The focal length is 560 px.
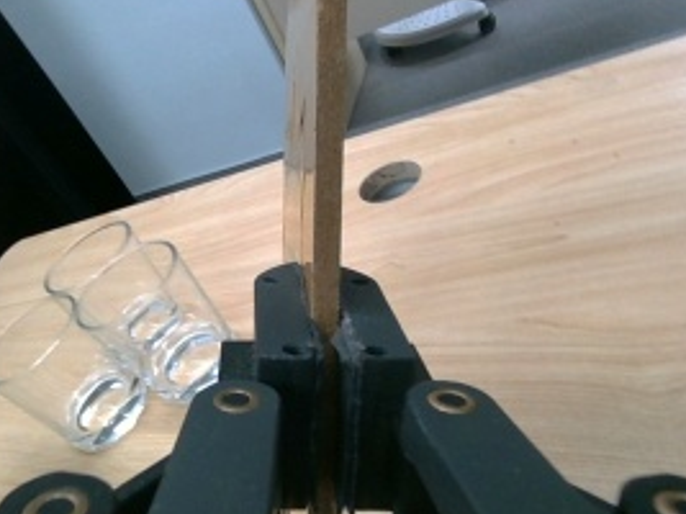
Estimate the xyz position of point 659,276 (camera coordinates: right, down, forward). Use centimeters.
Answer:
(14.8, 1.0, 28.7)

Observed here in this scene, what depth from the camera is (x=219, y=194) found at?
1.798 ft

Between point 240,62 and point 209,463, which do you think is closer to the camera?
point 209,463

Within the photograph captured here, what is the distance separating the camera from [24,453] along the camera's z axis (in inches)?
14.75

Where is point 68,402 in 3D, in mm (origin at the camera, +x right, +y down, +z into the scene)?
(-167, 89, 317)

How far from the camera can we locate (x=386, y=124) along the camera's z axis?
1745 mm

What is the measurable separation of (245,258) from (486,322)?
0.209 metres

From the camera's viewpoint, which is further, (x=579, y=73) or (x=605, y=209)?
(x=579, y=73)

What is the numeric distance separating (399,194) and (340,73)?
1.142 ft

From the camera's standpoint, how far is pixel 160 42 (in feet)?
5.145

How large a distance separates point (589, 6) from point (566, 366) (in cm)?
175.7

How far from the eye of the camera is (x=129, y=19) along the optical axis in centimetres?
153.0

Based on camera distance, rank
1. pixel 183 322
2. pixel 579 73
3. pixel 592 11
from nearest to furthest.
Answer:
pixel 183 322, pixel 579 73, pixel 592 11

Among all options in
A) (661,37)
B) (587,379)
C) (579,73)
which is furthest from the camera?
(661,37)

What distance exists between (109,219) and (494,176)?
43.6 cm

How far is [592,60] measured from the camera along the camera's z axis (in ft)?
5.014

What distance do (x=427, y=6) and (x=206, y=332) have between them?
1.336 m

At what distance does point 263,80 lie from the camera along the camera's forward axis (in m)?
1.620

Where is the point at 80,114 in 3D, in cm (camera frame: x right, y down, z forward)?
(-86.6, -47.4, 175.5)

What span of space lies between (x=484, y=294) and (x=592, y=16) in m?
1.649

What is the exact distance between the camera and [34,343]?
0.351 meters

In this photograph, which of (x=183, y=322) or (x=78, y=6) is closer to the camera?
(x=183, y=322)

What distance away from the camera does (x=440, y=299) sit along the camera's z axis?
1.081 ft
